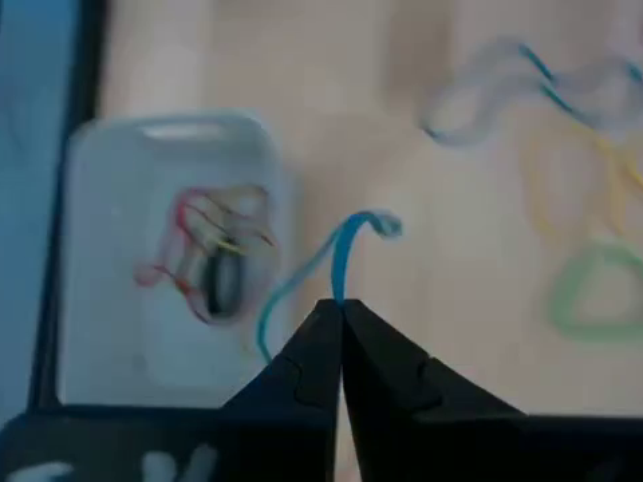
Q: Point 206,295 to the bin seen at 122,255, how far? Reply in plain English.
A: About 7.0 cm apart.
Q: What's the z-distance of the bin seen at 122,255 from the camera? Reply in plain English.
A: 30.8 cm from the camera.
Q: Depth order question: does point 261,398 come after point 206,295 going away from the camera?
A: No.
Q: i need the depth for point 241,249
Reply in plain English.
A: The camera is 31.8 cm from point 241,249.
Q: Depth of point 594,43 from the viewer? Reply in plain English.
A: I'd say 28.5 cm.
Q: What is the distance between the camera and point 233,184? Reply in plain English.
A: The camera is 32.4 cm from point 233,184.
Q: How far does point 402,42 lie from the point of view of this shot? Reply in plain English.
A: The depth is 31.0 cm.
